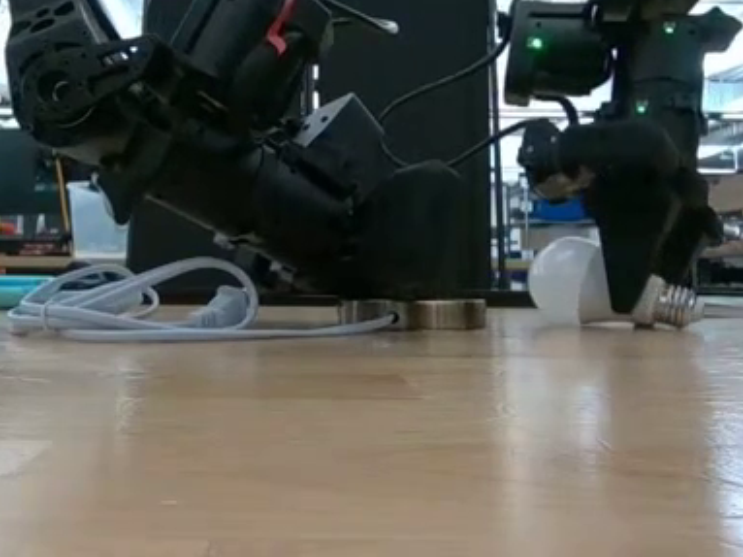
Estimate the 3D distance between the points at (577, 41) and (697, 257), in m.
0.168
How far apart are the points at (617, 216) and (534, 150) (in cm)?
7.4
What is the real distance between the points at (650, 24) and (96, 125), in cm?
36.9
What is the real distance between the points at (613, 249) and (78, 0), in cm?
34.6
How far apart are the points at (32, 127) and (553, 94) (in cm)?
35.6
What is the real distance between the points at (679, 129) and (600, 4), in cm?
10.3
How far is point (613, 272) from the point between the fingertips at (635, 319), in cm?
4.1
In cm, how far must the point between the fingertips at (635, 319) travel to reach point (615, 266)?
4.4
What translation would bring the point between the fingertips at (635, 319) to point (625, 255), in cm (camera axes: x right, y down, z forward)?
-1.7, -4.3, -2.0
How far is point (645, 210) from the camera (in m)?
0.385
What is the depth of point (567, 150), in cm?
37.4
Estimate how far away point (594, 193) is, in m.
0.388
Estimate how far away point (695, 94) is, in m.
0.416
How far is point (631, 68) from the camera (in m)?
0.432
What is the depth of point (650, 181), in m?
0.370
